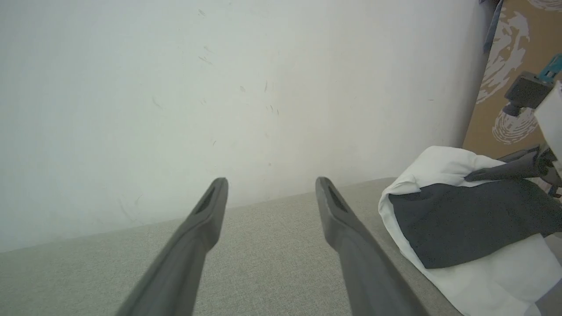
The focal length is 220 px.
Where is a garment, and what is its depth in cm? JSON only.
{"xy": [461, 222], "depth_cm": 26.9}
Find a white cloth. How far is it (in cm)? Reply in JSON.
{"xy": [494, 285], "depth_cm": 23.5}
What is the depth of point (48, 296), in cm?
25.8
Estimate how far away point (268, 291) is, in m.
0.26
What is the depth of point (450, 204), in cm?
28.1
